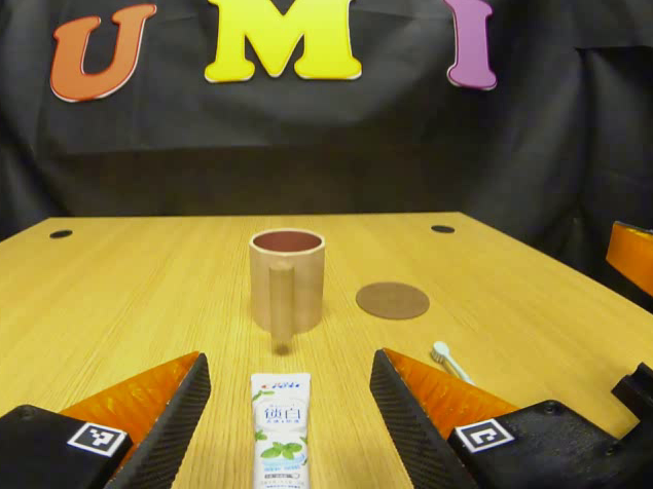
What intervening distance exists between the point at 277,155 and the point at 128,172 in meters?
0.336

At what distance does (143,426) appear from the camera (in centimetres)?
7.7

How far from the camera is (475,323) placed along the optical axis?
0.322 meters

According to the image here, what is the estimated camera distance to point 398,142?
2.245 ft

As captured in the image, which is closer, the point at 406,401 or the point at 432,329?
the point at 406,401

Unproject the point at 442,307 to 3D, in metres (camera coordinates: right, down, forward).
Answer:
(0.132, 0.082, 0.351)

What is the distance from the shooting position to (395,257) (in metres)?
0.490

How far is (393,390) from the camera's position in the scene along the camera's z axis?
113 millimetres

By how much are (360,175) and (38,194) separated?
79.1cm

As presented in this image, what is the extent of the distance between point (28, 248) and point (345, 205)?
0.657m

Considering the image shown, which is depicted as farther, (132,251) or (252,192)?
(252,192)

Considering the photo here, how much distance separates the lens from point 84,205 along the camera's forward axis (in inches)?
24.27

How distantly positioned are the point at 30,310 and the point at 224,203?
481 millimetres

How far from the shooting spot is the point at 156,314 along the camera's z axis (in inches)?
11.84

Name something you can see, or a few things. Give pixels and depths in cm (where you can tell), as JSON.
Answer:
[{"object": "wooden desk", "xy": [50, 331], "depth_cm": 23.2}, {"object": "round coaster", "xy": [393, 300], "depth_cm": 36.5}, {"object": "toothbrush", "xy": [445, 359], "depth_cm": 25.7}, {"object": "cup", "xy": [287, 279], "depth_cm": 25.0}, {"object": "toothpaste", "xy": [281, 449]}]

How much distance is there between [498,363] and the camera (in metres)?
0.256

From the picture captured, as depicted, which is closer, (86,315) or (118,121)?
(86,315)

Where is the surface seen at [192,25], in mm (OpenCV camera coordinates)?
(-278, -539, 517)
